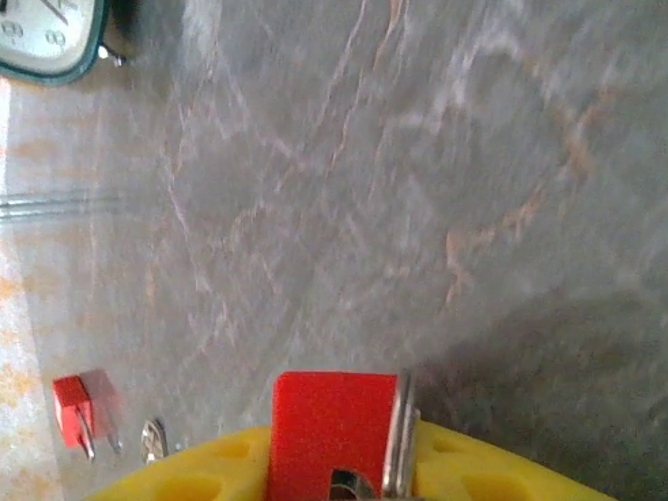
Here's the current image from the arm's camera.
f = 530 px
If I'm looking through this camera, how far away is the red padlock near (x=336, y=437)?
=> 77 millimetres
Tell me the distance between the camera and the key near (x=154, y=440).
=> 274 millimetres
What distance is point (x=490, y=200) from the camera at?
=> 91 millimetres
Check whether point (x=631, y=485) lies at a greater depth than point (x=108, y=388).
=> no
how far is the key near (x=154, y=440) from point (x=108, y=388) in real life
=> 105 millimetres
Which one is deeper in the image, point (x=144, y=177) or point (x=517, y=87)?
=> point (x=144, y=177)
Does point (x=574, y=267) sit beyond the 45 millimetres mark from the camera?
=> yes
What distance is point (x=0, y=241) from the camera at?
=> 797 millimetres
